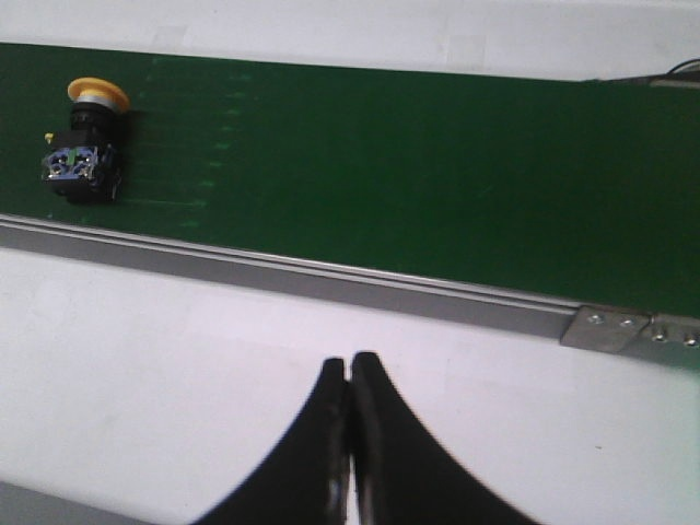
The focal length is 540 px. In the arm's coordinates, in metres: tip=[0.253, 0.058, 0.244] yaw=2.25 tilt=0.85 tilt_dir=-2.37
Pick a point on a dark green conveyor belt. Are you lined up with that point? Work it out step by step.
Dark green conveyor belt: pixel (558, 188)
Going straight down, the gripper lands at: (401, 487)
Error right in the picture ≈ 0.103 m
Error up in the picture ≈ 0.152 m
Picture right, in the arm's axes = (cos(yaw), sin(yaw)) = (cos(2.25), sin(2.25)) = (-0.628, 0.778)
Picture up, in the arm's axes = (-sin(yaw), cos(yaw)) = (-0.778, -0.628)
Move = error right × picture right + error up × picture up = 0.103 × (-0.628, 0.778) + 0.152 × (-0.778, -0.628) = (-0.183, -0.015) m
Target = tip + move = (0.253, 0.058) + (-0.183, -0.015) = (0.070, 0.043) m
Distance to move = √((-0.183)² + (-0.015)²) = 0.184 m
Lined up (within 0.02 m)? 0.184 ≥ 0.02, so no
